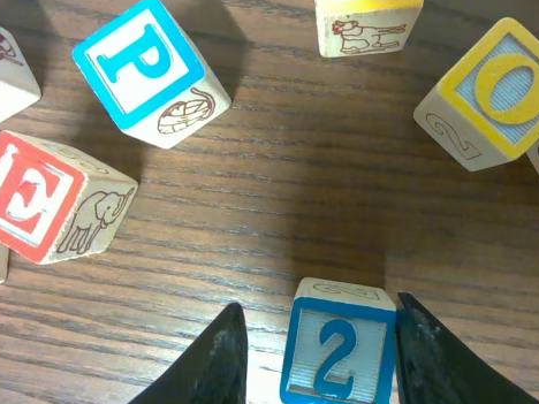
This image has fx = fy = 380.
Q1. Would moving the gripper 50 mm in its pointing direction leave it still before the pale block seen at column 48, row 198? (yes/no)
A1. No.

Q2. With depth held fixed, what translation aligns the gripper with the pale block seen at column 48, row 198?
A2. 74 mm left and 27 mm up.

